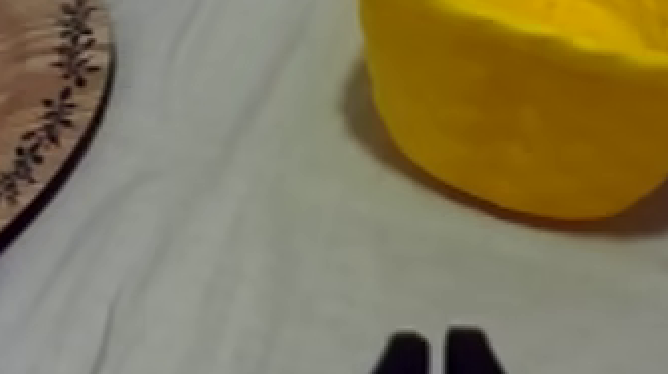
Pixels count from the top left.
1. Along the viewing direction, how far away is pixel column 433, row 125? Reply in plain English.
It's 322 millimetres away.
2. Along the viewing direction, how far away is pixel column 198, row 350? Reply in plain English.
It's 290 millimetres away.
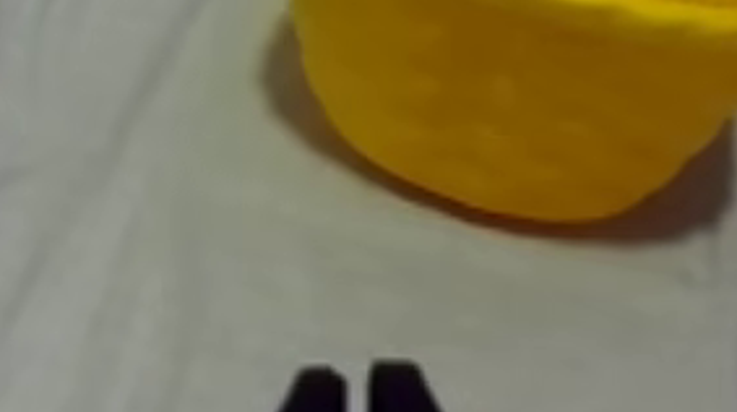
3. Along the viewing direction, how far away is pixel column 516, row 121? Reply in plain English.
It's 306 millimetres away.
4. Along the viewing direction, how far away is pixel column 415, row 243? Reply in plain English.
It's 341 millimetres away.
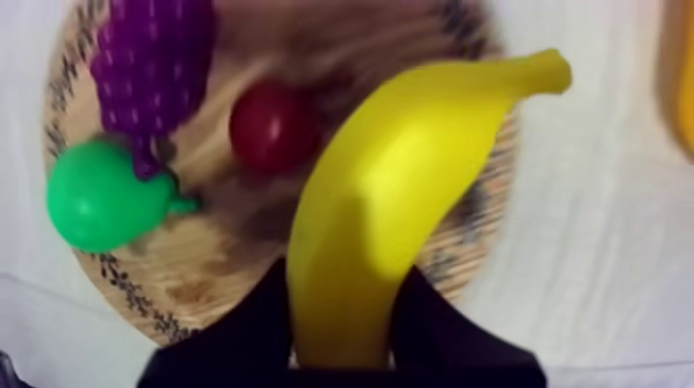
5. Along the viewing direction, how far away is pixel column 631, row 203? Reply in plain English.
It's 231 millimetres away.
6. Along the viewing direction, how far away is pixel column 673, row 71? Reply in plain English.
It's 208 millimetres away.
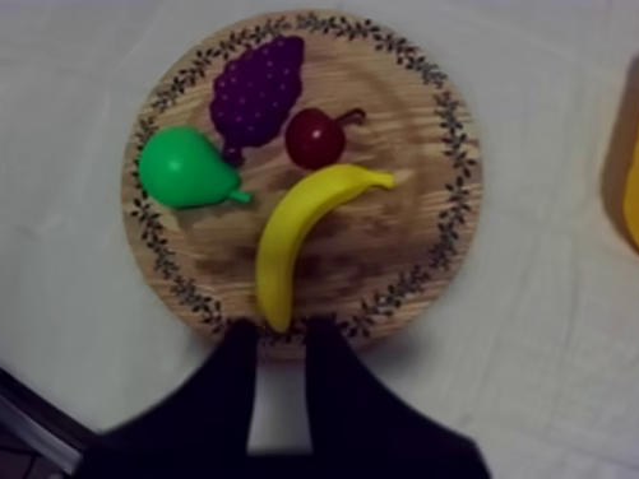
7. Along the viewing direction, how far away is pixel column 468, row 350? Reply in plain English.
It's 375 millimetres away.
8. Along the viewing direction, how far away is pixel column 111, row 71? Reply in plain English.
It's 440 millimetres away.
